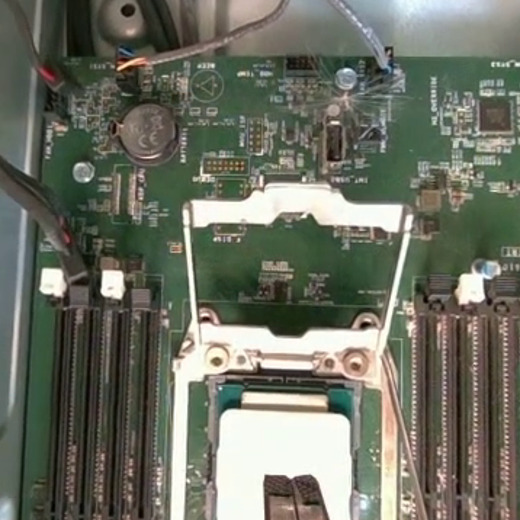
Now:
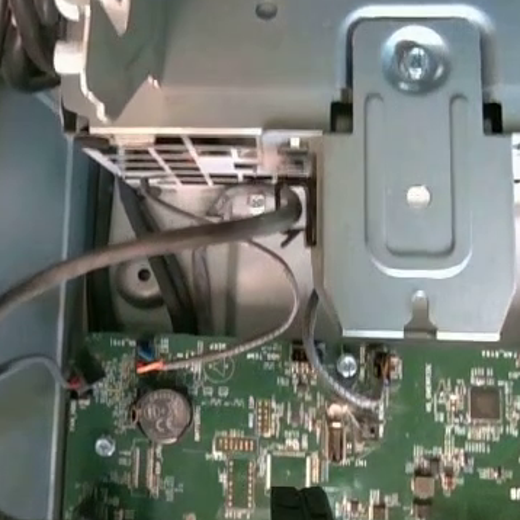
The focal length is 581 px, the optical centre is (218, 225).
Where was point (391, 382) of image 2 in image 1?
[393, 97]
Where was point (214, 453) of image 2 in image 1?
[202, 176]
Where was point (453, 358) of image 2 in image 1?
[461, 69]
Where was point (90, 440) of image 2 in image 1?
[67, 167]
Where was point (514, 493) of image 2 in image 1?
out of view
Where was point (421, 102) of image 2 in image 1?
out of view
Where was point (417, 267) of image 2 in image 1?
out of view
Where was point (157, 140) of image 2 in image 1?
out of view
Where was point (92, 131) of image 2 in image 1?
out of view
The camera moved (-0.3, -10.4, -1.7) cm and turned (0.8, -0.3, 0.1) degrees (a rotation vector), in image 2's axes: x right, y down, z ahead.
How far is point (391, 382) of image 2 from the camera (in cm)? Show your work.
Same point in image 1: (393, 97)
Lens distortion: small
With the camera's turn undone = (393, 97) rotated by (-0.8, 0.3, -0.1) degrees = (396, 105)
Parallax in y = 105 − 382 = -277 px
Pixels from centre = 105 − 225 = -120 px
Depth = (focal length × move down − pixels from centre × move ahead) ÷ parallax = (581 × (-10.4) − (-120) × (-1.7)) ÷ (-277) = (-6042.4 − 204) ÷ (-277) = -6246.4 ÷ (-277) = 22.6 cm
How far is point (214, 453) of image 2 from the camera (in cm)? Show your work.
Same point in image 1: (202, 176)
Lens distortion: small
With the camera's turn undone = (202, 176) rotated by (-0.8, 0.3, -0.1) degrees = (205, 184)
Parallax in y = 184 − 453 = -269 px
Pixels from centre = 184 − 225 = -41 px
Depth = (focal length × move down − pixels from centre × move ahead) ÷ parallax = (581 × (-10.4) − (-41) × (-1.7)) ÷ (-269) = (-6042.4 − 69.7) ÷ (-269) = -6112.1 ÷ (-269) = 22.7 cm
